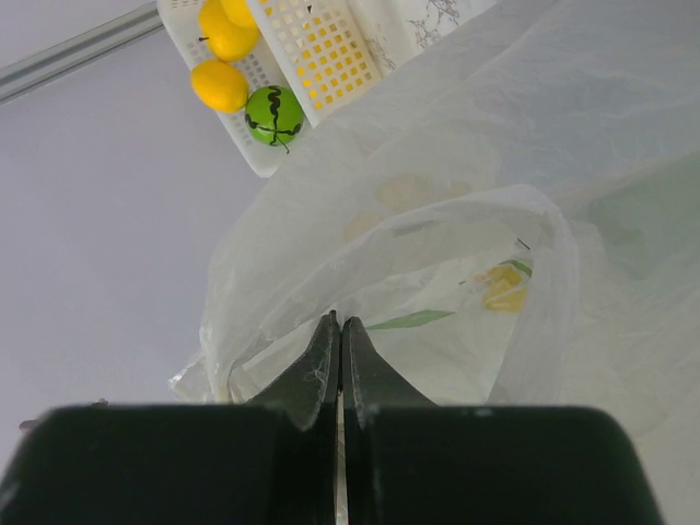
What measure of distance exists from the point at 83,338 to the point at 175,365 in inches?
5.85

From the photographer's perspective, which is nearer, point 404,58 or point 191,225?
point 404,58

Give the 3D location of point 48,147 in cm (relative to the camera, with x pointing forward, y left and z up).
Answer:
(64.4, 45.6, 17.7)

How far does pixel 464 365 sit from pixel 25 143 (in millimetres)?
719

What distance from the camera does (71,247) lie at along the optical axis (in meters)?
0.664

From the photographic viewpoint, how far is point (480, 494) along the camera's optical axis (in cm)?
3.0

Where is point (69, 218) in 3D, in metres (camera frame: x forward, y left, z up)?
(0.660, 0.435, 0.071)

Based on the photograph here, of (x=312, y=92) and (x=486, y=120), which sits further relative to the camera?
(x=312, y=92)

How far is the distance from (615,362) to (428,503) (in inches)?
11.15

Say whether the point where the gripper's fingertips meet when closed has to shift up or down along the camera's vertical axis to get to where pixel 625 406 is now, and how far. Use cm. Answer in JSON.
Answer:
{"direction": "down", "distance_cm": 6.5}

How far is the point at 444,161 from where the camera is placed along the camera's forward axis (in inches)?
7.42

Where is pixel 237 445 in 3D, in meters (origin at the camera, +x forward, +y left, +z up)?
(0.032, 0.008, -0.014)

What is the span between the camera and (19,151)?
0.630m

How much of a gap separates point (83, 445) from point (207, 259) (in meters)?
0.742

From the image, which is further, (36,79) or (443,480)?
(36,79)

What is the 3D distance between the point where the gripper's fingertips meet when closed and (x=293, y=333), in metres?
0.018

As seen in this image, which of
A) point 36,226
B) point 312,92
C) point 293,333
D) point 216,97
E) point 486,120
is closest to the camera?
point 293,333

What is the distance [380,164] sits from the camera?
0.181 m

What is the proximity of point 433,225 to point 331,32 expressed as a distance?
0.975 ft

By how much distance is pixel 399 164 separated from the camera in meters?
0.183

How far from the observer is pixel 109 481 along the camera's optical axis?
3.0cm

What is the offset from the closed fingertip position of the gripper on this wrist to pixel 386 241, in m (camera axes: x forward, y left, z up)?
(0.012, -0.016, 0.029)

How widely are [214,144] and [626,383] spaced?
0.677m

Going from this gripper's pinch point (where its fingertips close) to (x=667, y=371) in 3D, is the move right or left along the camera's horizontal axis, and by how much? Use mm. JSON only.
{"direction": "right", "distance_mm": 193}

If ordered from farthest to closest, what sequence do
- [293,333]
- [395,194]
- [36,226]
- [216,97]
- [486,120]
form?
1. [36,226]
2. [216,97]
3. [486,120]
4. [395,194]
5. [293,333]

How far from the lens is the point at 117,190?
0.681 m

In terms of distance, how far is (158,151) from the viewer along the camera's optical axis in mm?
699
